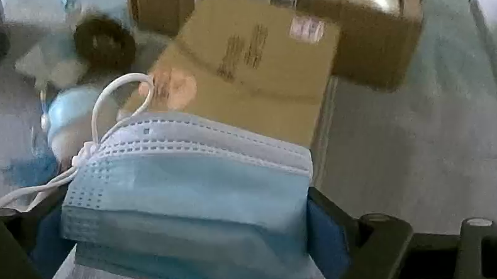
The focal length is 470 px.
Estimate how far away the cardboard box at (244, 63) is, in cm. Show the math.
Real span ≈ 9.1 cm
Edge pixels: (169, 45), (326, 83)
Span in pixels = √((326 − 169)² + (83 − 45)²) = 162 px
Distance = focal length × real span / span in pixels = 470 × 9.1 / 162 = 26.4 cm
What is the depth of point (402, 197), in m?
0.255
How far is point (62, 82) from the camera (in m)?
0.317
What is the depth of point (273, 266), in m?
0.119
